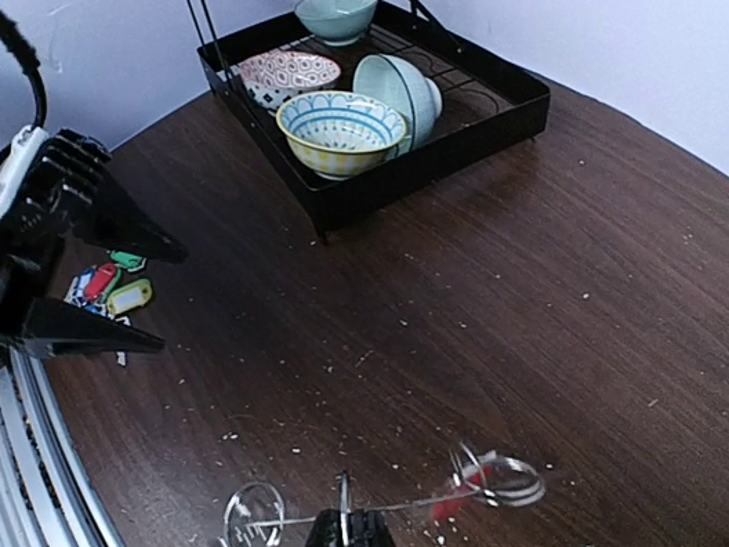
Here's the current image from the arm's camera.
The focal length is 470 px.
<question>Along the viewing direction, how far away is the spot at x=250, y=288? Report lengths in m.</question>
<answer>0.413 meters</answer>
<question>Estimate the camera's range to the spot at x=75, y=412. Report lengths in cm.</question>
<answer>35.0 centimeters</answer>
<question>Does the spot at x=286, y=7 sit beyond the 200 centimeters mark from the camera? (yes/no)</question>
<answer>No</answer>
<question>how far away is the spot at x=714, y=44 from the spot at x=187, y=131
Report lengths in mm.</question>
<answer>661 millimeters</answer>
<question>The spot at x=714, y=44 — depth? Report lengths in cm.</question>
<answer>37.2 centimeters</answer>
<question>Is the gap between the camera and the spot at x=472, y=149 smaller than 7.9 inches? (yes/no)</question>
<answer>No</answer>
